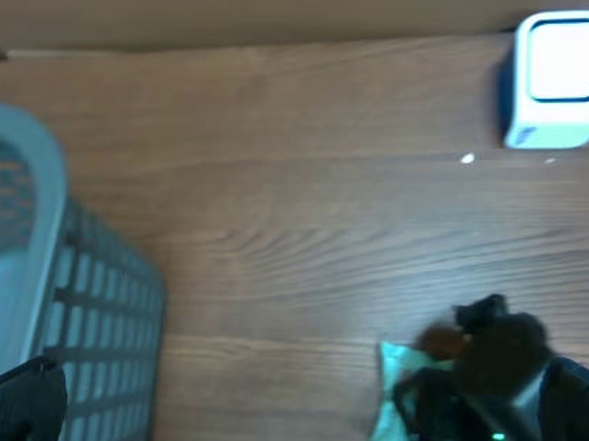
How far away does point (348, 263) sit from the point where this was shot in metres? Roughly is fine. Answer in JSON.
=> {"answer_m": 0.50}
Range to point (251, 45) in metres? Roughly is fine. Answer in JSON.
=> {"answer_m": 0.60}
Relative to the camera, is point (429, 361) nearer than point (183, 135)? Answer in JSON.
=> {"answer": true}
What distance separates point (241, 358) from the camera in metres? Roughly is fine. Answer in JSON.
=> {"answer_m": 0.48}
